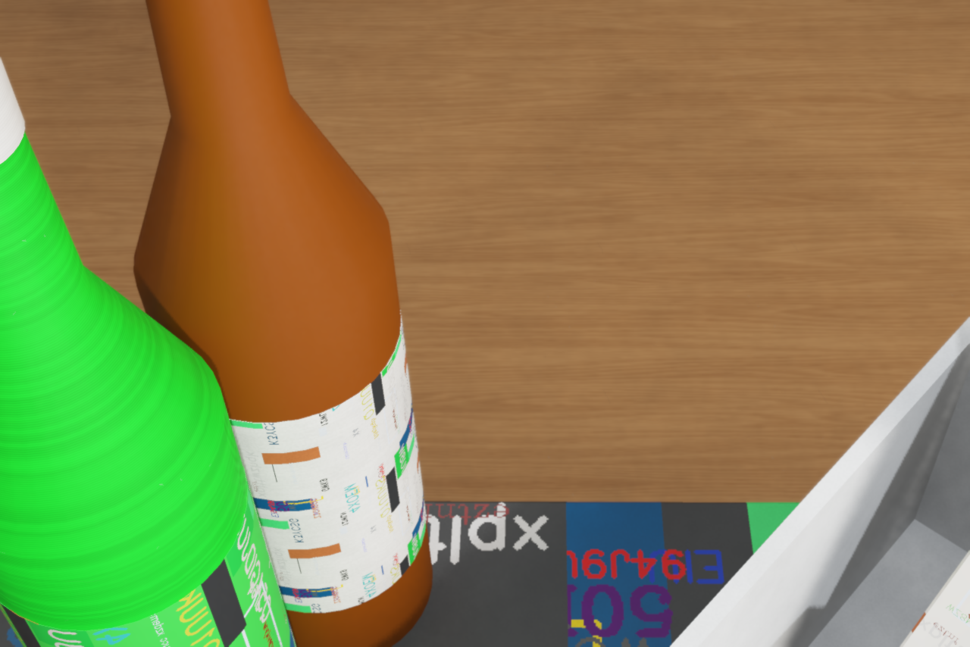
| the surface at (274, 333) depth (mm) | 359 |
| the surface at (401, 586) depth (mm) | 480 |
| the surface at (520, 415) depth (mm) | 1422 |
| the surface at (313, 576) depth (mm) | 449 |
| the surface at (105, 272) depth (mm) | 1597 |
